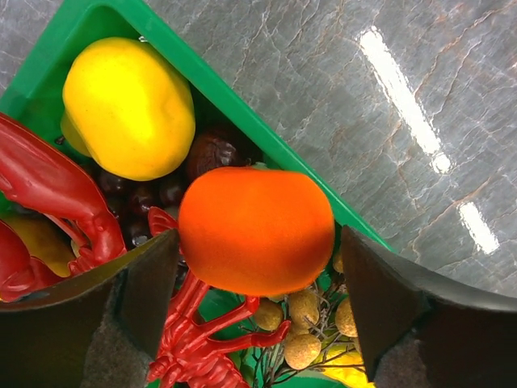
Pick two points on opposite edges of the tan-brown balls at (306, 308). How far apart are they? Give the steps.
Real size ≈ 1.9 cm
Edge pixels: (288, 310), (317, 308)
Size in pixels = √((317 - 288)² + (310 - 308)²) = 29 px
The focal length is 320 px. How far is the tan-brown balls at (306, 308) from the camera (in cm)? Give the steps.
Distance = focal length × real size / size in pixels = 320 × 1.9 / 29 = 21.0 cm
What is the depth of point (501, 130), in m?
0.238
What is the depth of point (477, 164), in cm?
24.8
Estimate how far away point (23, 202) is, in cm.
15.0
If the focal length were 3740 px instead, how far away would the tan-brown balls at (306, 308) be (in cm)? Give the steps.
Distance = focal length × real size / size in pixels = 3740 × 1.9 / 29 = 245.0 cm
